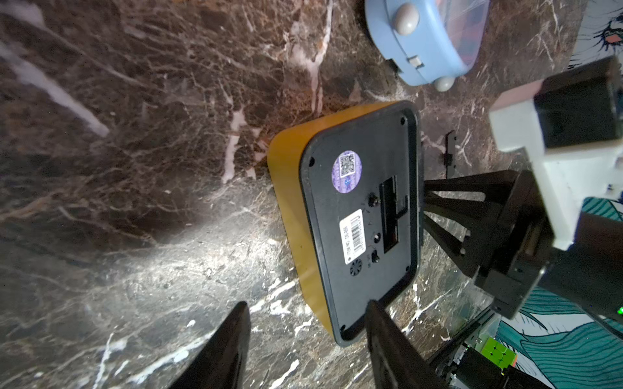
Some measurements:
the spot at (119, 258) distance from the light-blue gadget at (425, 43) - 20.0 cm
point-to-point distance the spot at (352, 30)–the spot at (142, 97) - 13.4 cm
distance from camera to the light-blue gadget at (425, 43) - 13.1 cm
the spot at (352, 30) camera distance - 15.0 cm
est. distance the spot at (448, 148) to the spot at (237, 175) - 24.4 cm
